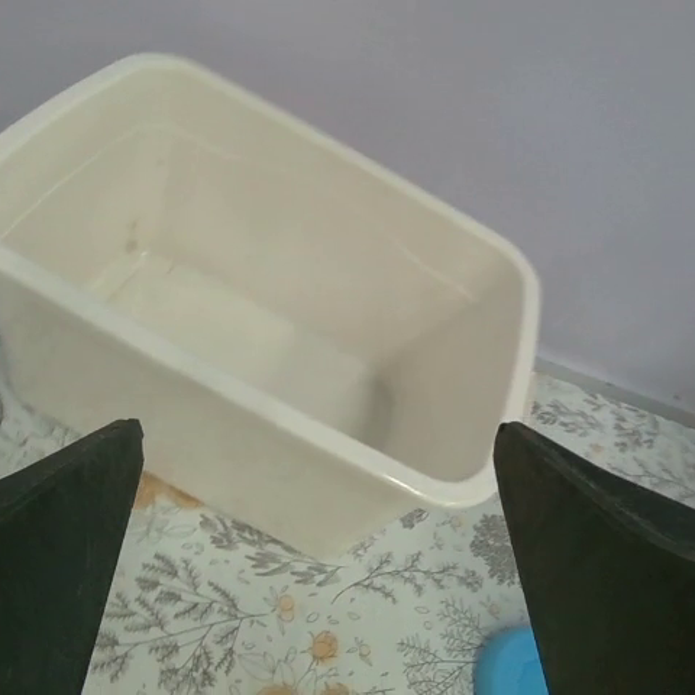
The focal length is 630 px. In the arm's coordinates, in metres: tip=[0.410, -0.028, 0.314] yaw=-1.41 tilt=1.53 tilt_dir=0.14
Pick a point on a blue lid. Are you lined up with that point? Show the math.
Blue lid: at (507, 666)
Spot straight below the gripper: (148, 669)
Gap right in the picture ≈ 0.245 m
Gap up in the picture ≈ 0.014 m
Picture right, in the arm's axes = (cos(yaw), sin(yaw)) = (cos(-1.41), sin(-1.41)) = (0.160, -0.987)
Picture up, in the arm's axes = (-sin(yaw), cos(yaw)) = (0.987, 0.160)
Move = gap right * picture right + gap up * picture up = 0.245 * (0.160, -0.987) + 0.014 * (0.987, 0.160) = (0.053, -0.240) m
Goal = tip + move = (0.410, -0.028) + (0.053, -0.240) = (0.463, -0.268) m
Length of the move = sqrt(0.053^2 + (-0.240)^2) = 0.246 m
Lined up (within 0.02 m)? 0.246 >= 0.02, so no
